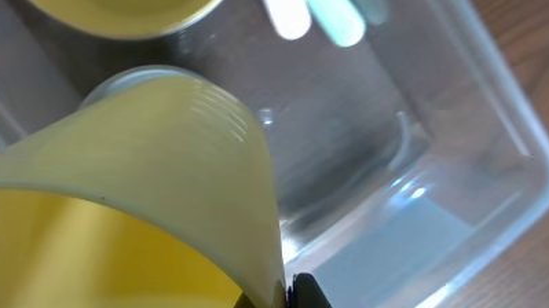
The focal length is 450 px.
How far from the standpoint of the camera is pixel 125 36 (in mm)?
199

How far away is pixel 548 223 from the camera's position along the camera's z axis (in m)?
0.316

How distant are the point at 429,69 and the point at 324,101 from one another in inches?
2.86

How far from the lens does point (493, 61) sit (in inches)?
7.42

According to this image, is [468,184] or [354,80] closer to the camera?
[468,184]

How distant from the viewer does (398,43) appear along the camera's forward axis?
281mm

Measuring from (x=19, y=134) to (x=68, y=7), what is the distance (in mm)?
66

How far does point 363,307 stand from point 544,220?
0.584 feet

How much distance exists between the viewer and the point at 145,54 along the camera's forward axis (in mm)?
263

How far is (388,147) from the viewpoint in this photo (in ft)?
0.956

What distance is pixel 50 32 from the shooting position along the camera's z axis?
10.01 inches

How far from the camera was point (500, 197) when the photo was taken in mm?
219

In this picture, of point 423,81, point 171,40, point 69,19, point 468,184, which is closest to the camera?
point 69,19

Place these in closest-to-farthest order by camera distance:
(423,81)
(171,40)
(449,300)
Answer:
1. (171,40)
2. (423,81)
3. (449,300)

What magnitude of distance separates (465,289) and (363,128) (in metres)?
0.139

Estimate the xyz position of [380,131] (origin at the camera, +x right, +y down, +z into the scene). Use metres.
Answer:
(0.068, -0.015, 0.289)

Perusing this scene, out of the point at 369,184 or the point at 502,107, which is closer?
the point at 502,107

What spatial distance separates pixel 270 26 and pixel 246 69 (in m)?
0.029

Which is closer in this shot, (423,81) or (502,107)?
(502,107)

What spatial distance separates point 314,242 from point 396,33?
0.144 m

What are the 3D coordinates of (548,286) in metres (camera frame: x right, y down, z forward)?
(0.197, 0.096, 0.324)

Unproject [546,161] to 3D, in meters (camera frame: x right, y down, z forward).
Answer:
(0.122, 0.003, 0.199)

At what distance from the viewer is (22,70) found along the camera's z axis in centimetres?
25.6
